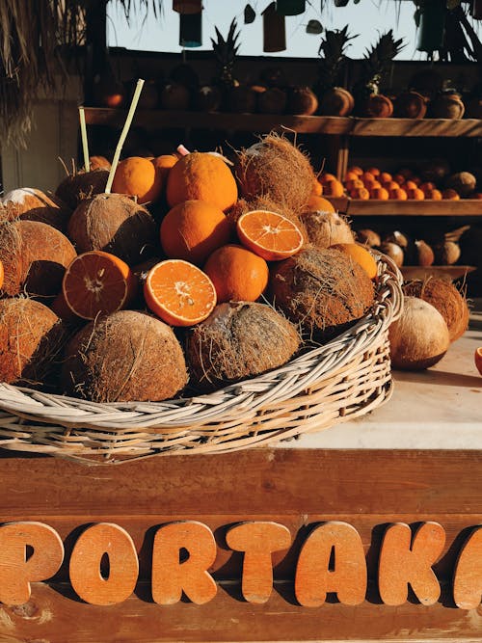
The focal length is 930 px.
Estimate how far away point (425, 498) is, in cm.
109.0
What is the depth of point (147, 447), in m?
1.034
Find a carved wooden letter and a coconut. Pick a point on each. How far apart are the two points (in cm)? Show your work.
Carved wooden letter: at (342, 566), depth ≈ 108.4 cm
Coconut: at (124, 360), depth ≈ 105.7 cm
Gap in the image plane ≈ 34.9 cm
Depth gap = 108.4 - 105.7 = 2.7 cm
Total distance = √(gap in the image plane² + depth gap²) = √(34.9² + 2.7²) = 35.0 cm
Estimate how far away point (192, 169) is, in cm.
120.8
